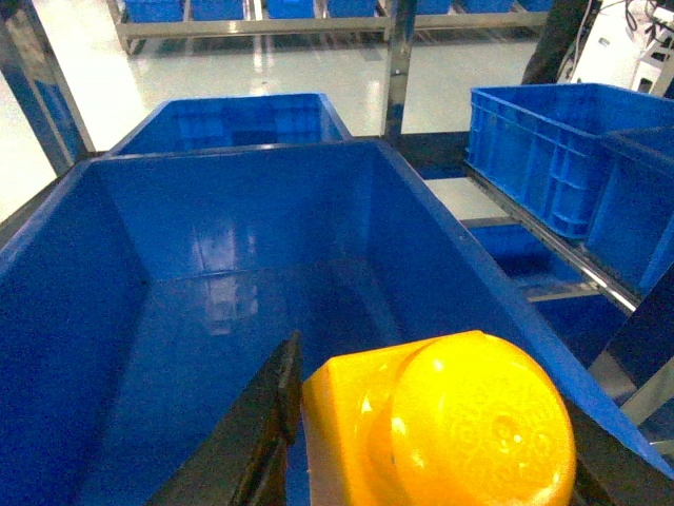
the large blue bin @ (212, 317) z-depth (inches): 20
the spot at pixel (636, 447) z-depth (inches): 7
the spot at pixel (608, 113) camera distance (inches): 38
